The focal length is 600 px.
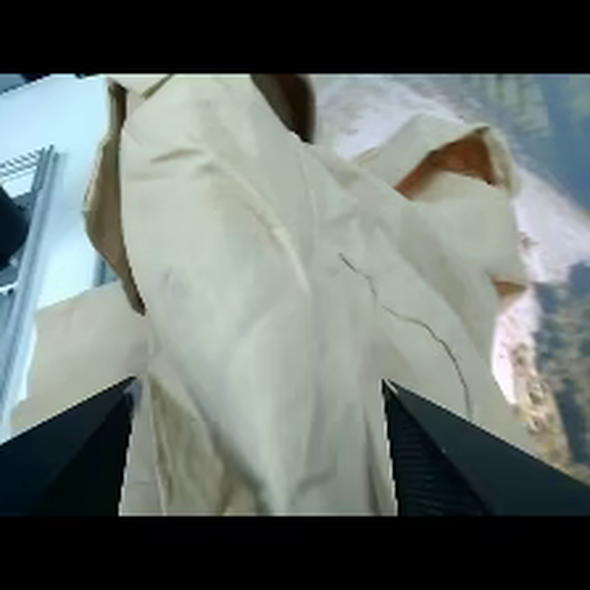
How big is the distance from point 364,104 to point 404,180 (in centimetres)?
22.0

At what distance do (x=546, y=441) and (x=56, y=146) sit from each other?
784 millimetres

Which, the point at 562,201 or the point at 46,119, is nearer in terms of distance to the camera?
the point at 562,201

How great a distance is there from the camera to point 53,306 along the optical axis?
633mm

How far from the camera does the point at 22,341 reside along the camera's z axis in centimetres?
61.9

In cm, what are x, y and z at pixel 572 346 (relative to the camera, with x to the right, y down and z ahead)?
(23.9, 1.4, 45.8)

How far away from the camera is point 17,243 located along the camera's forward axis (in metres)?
0.707

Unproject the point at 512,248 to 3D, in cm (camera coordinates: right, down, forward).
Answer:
(20.1, -6.2, 47.4)

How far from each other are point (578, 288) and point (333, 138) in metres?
0.317

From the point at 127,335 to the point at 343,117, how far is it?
361 millimetres

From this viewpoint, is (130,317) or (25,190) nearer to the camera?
(130,317)

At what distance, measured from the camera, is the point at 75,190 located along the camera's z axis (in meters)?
0.797

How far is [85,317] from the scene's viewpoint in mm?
608

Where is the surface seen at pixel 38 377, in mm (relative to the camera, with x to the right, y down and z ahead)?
(-207, 48, 574)

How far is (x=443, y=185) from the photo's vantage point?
0.527 metres

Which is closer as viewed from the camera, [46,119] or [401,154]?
[401,154]

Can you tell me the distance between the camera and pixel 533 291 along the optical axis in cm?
49.5

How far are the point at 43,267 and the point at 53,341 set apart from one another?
0.446 feet

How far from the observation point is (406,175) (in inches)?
20.56

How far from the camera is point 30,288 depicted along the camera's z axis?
673 mm

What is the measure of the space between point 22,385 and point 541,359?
1.496ft
